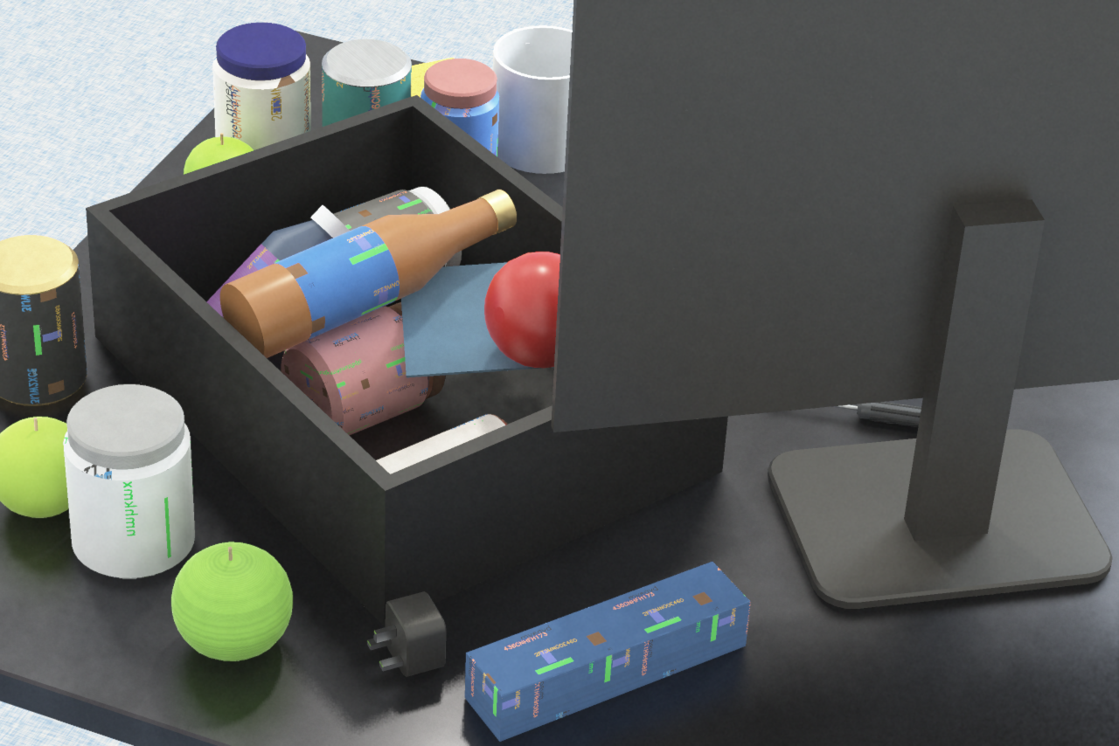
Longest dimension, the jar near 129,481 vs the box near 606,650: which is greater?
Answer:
the box
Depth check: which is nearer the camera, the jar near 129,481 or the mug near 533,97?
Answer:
the jar
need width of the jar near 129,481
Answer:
about 0.08 m
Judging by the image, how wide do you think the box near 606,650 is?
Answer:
about 0.06 m
